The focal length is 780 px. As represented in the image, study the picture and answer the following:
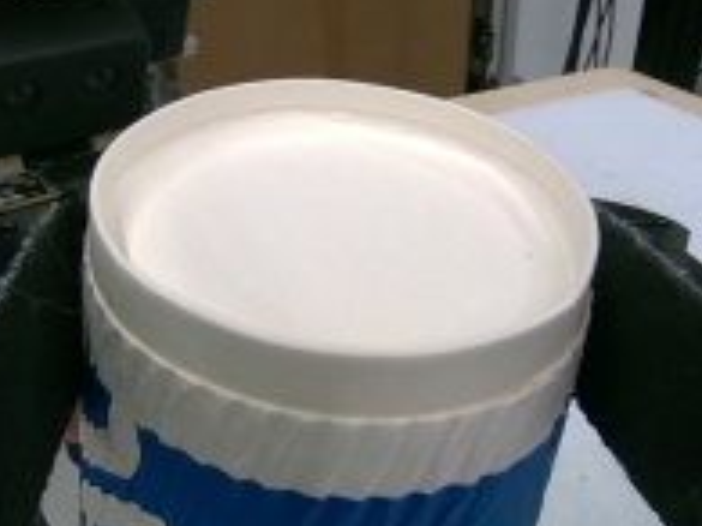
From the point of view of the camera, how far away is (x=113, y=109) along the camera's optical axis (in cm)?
17.6

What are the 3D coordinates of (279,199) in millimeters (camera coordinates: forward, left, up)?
(98, 9, 8)

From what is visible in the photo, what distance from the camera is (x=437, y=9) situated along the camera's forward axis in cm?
199.2

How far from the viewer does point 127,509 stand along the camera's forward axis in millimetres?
90

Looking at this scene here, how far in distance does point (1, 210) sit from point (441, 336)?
0.12 metres

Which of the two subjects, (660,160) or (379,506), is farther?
(660,160)

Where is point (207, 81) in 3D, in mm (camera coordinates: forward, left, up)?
(1927, 360, 449)

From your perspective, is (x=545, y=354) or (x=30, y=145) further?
(x=30, y=145)

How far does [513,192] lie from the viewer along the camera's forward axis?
10.5cm

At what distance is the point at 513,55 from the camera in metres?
2.10

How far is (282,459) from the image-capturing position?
7.8 centimetres

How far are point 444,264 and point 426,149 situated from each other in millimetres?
26

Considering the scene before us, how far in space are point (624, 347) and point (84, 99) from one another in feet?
0.41

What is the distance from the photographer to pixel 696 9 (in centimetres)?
142.5

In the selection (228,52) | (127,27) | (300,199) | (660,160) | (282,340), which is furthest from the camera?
(228,52)

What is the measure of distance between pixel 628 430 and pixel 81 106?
13.2 centimetres

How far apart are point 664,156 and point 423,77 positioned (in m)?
1.59

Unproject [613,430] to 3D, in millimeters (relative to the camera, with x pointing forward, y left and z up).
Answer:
(98, -32, -20)

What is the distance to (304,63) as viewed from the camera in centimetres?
195.7

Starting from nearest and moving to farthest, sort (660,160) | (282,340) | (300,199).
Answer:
(282,340)
(300,199)
(660,160)

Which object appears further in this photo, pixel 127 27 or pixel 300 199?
pixel 127 27

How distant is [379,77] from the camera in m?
2.03
